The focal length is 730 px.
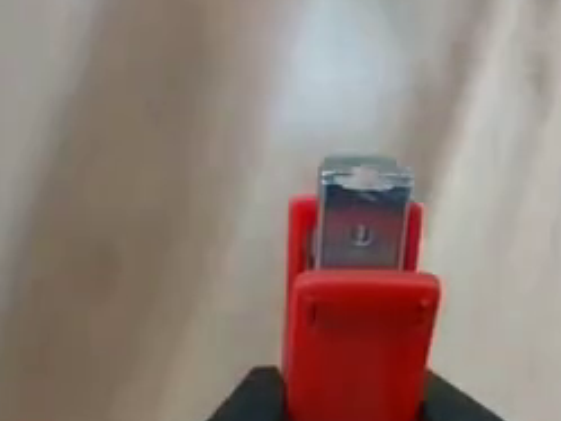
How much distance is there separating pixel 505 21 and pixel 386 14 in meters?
0.028

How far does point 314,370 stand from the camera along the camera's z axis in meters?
0.088

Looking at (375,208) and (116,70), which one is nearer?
(375,208)

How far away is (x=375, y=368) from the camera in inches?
3.42

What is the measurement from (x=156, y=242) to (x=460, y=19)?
0.086 m

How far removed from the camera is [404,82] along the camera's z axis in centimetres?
17.1

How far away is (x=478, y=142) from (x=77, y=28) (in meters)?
0.094

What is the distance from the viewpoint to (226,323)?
0.161 meters

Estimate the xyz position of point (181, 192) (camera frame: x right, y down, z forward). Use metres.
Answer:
(-0.022, -0.004, 0.163)

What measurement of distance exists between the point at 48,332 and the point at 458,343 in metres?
0.092

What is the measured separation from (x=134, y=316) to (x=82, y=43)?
6.1 centimetres

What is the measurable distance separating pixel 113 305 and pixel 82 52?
0.056m

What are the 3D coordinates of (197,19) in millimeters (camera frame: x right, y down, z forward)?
(-19, -42, 167)

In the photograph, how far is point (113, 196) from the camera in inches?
6.36

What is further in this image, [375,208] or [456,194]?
[456,194]

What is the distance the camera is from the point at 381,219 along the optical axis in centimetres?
8.6

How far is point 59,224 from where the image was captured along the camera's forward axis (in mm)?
160

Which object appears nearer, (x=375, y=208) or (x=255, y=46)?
(x=375, y=208)

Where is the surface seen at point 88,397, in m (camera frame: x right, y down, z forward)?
(-0.042, 0.041, 0.156)

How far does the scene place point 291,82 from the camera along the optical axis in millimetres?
168

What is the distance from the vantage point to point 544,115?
0.173m
